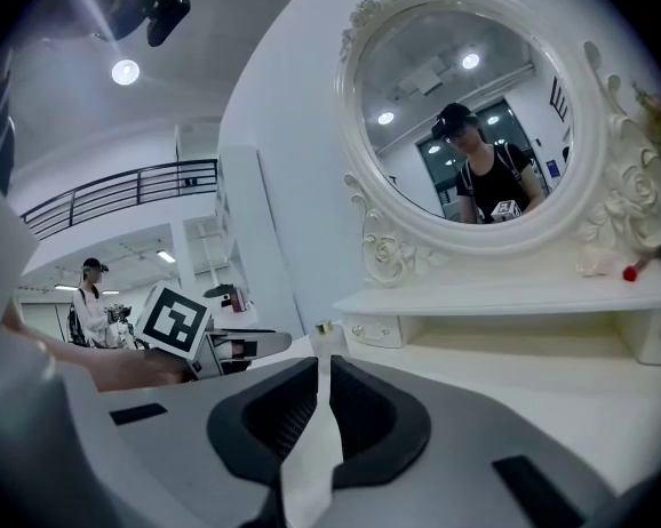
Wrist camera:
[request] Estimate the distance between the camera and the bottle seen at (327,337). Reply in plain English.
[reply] About 293 millimetres.
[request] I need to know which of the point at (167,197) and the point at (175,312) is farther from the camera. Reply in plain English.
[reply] That's the point at (167,197).
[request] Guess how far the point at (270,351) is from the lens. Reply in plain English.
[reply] Approximately 202 millimetres.
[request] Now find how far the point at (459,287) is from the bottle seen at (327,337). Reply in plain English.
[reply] Close to 256 millimetres.
